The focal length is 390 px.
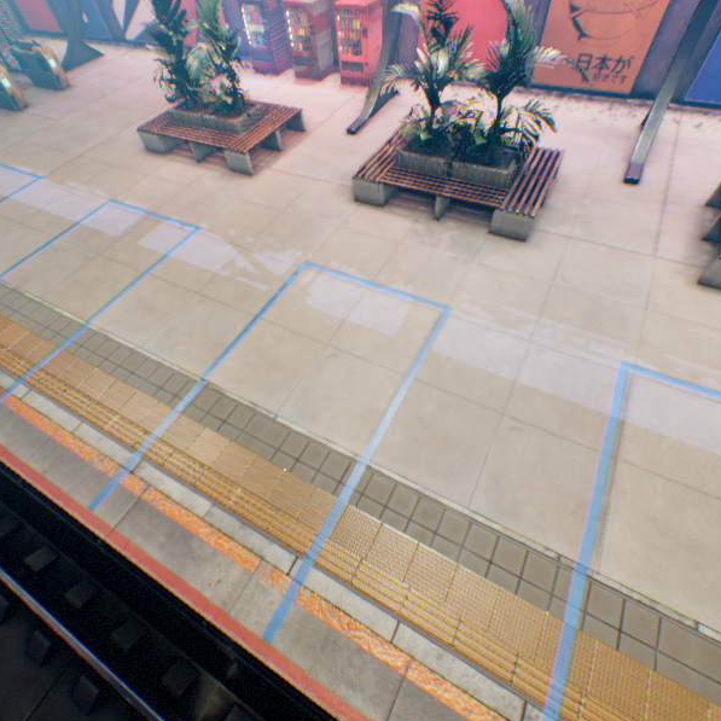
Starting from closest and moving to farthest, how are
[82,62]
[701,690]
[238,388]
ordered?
[701,690], [238,388], [82,62]

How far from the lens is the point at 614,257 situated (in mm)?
7504

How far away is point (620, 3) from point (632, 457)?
36.9ft

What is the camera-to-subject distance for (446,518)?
16.0ft

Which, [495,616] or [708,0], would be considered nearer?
[495,616]

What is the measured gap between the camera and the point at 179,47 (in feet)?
32.1

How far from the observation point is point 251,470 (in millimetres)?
5396

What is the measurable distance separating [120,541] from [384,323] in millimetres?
5070

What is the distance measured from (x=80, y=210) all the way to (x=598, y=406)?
39.9 ft

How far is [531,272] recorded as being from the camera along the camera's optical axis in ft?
24.3

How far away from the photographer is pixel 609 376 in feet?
19.6

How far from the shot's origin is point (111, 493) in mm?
5318

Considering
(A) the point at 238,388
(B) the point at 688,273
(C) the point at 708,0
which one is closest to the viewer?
(A) the point at 238,388

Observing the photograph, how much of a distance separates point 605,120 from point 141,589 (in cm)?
1493

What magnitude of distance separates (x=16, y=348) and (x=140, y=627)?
5482mm

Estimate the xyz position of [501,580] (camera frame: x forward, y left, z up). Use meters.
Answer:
(4.46, -1.62, -2.54)

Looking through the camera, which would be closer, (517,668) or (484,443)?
(517,668)

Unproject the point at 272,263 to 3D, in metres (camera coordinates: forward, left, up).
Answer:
(8.01, 1.84, 2.00)

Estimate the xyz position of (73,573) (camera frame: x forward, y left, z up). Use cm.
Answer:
(585, 450, -332)

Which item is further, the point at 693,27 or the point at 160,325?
the point at 693,27

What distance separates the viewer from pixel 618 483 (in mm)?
5011

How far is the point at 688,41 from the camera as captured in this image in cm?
867

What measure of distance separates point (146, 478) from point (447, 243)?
6.87 metres
